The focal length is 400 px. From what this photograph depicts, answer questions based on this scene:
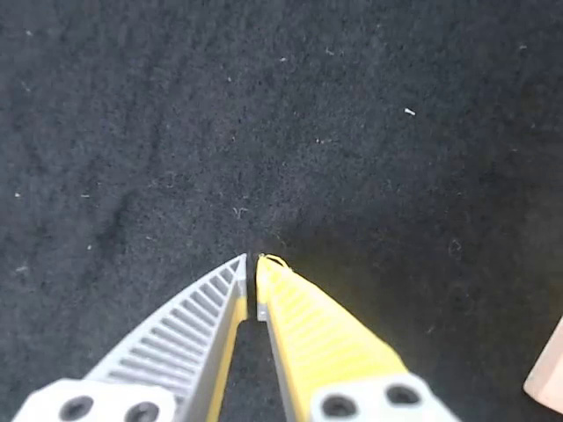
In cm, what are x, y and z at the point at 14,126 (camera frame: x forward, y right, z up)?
(14.9, -9.5, 3.0)

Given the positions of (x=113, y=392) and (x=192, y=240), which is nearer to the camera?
(x=113, y=392)

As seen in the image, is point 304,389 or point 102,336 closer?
point 304,389

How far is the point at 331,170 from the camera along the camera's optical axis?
0.14m

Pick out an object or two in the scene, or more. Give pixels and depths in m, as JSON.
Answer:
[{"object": "black cloth", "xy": [265, 105], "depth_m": 0.142}]

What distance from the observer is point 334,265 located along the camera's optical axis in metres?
0.15

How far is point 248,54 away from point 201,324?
0.09m

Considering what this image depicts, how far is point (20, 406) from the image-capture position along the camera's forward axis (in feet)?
0.53

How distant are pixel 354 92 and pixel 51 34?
4.36 inches

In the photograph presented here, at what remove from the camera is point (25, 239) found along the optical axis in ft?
0.50

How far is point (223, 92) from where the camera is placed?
142 mm

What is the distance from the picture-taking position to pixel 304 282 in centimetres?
11.7

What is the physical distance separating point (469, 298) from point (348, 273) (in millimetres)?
44

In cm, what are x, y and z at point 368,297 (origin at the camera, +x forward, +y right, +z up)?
(14.7, 3.5, -3.3)

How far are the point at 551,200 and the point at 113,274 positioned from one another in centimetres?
16.2

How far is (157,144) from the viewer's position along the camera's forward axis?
14.6 centimetres

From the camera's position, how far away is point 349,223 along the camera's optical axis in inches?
5.68
